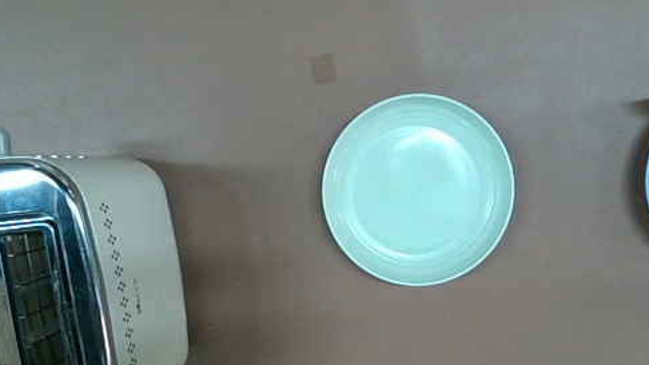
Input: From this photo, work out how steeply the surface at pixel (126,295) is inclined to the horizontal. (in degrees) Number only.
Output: 88
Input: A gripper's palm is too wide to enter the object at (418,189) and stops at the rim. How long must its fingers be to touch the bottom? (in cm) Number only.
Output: 1.3
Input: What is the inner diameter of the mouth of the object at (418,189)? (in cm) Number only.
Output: 18.7
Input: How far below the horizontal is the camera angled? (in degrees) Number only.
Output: 85
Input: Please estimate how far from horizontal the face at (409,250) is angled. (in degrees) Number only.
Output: 3
